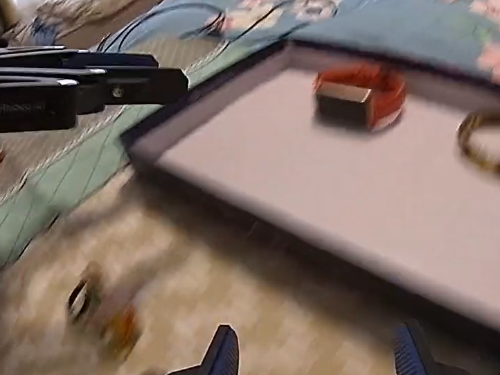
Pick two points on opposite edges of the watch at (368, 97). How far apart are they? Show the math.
Physical size ≈ 6.2 cm
Opposite edges: (315, 97), (405, 97)
Size in the image = 405 - 315 = 90 px
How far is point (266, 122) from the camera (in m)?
0.306
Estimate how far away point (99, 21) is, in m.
1.769
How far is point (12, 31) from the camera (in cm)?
156.2
